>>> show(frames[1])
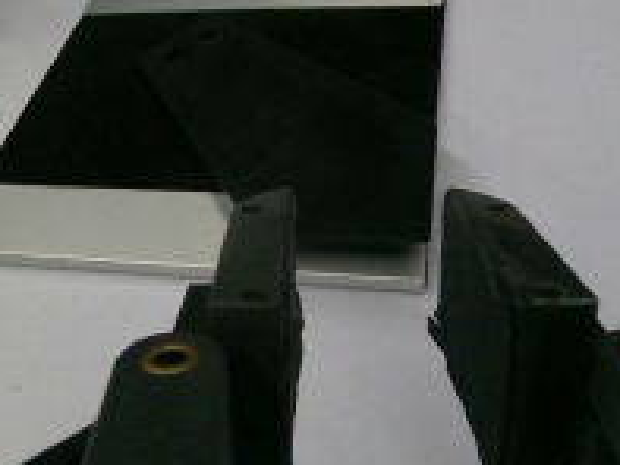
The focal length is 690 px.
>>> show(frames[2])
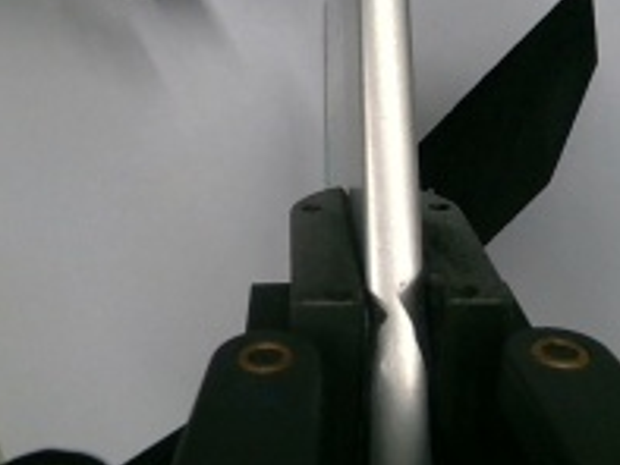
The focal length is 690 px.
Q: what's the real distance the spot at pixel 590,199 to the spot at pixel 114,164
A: ~194 mm
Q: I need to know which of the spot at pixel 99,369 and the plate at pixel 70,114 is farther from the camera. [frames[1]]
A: The plate at pixel 70,114
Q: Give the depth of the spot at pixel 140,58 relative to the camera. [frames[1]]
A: ~268 mm
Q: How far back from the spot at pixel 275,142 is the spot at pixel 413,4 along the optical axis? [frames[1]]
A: ~52 mm
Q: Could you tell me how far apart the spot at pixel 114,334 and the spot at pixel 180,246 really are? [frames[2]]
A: ~44 mm
